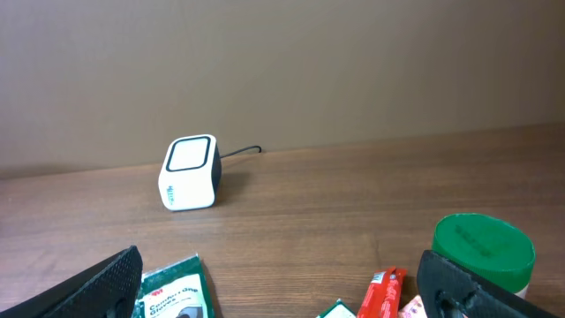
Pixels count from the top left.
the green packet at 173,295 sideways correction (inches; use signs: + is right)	-4.3
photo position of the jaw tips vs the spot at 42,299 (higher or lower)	higher
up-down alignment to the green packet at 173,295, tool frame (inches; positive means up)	-7.0
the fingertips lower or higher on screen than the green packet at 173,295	higher
